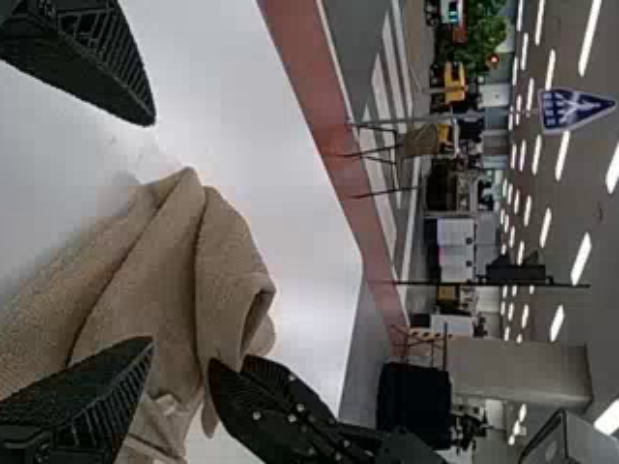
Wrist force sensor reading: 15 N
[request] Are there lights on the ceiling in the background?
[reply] Yes, rows of bright lights are visible on the ceiling.
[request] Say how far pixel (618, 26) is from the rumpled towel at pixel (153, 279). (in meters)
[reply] 6.05
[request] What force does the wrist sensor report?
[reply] 15 N
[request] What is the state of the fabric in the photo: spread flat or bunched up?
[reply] Bunched up
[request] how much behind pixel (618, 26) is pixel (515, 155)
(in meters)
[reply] 3.32
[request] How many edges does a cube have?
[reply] A cube has twelve edges.
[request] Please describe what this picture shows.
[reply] The picture, which appears turned on its side, shows black gripper fingers near a crumpled tan cloth on a white surface, with a large indoor space lit by rows of ceiling lights in the background.
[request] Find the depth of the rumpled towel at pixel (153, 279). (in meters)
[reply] 0.30
